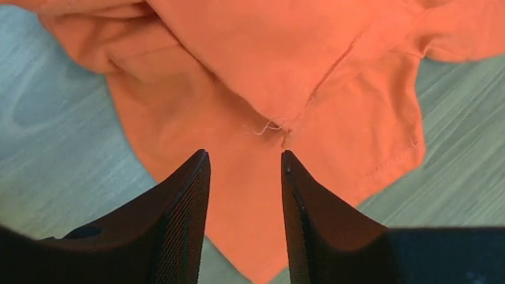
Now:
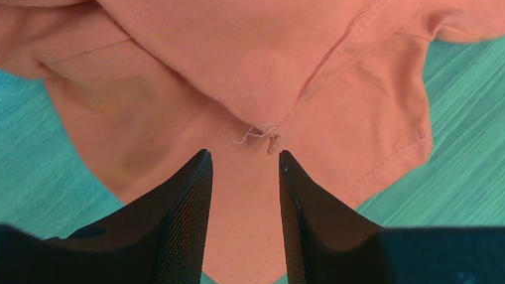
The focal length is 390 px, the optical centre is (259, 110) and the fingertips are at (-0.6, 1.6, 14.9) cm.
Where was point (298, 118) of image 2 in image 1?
[308, 117]
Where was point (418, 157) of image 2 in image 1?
[412, 161]
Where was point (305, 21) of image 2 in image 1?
[315, 37]
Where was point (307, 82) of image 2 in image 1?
[315, 88]
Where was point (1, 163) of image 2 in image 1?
[66, 142]
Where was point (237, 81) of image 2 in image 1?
[259, 83]
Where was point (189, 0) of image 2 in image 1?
[225, 17]
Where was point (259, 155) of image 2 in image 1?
[274, 148]
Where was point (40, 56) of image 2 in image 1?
[110, 54]
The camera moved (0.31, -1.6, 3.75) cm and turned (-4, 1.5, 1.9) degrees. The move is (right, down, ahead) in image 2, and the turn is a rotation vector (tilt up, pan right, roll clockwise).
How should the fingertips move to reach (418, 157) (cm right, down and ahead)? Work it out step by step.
Same point in image 1: (412, 161)
Lens distortion: small
Without the rotation = (412, 161) rotated by (4, -1.5, -1.9) degrees = (401, 128)
Shift in y = 128 - 157 = -29 px
Pixels from centre = 128 - 110 = 18 px
Depth = (focal length · move down - pixels from centre · move ahead) / shift = (390 · (-1.6) - 18 · 3.75) / (-29) = (-624 - 67.5) / (-29) = -691.5 / (-29) = 23.8 cm
Right of the camera = (x - centre x) · depth / focal length = (418 - 259) · 23.8 / 390 = 9.7 cm
Down from the camera = (y - centre y) · depth / focal length = (157 - 110) · 23.8 / 390 = 2.9 cm
Offset = (right, down, depth) - fingertips = (9.7, 2.9, 23.8) - (-0.6, 1.6, 14.9) = (10.3, 1.3, 8.9) cm
Is that point where the fingertips would close? no
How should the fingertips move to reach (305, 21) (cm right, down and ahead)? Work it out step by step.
Same point in image 1: (315, 37)
Lens distortion: small
Without the rotation = (315, 37) rotated by (4, -1.5, -1.9) degrees = (302, 7)
Shift in y = 7 - 21 = -14 px
Pixels from centre = 7 - 110 = -103 px
Depth = (focal length · move down - pixels from centre · move ahead) / shift = (390 · (-1.6) - (-103) · 3.75) / (-14) = (-624 - (-386.25)) / (-14) = -237.75 / (-14) = 17.0 cm
Right of the camera = (x - centre x) · depth / focal length = (305 - 259) · 17.0 / 390 = 2.0 cm
Down from the camera = (y - centre y) · depth / focal length = (21 - 110) · 17.0 / 390 = -3.9 cm
Offset = (right, down, depth) - fingertips = (2.0, -3.9, 17.0) - (-0.6, 1.6, 14.9) = (2.6, -5.5, 2.1) cm
Is that point where the fingertips would close? no
